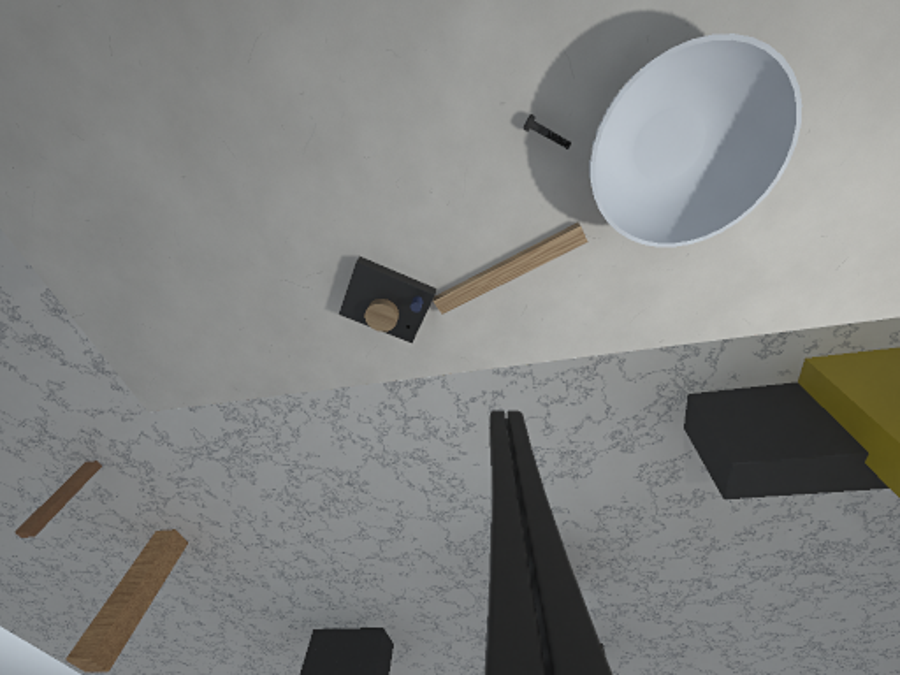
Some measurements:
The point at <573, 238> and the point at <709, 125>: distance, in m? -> roughly 0.121 m
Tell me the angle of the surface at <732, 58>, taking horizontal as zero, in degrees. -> roughly 60 deg
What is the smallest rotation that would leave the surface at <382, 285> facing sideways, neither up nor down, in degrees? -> roughly 89 deg
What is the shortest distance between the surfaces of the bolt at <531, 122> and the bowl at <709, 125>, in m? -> roughly 0.021 m
